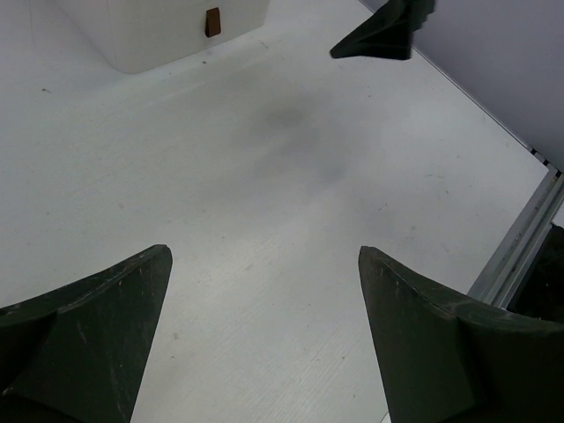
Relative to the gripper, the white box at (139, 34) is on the left.
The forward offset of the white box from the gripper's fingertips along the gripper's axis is 13.6 inches.
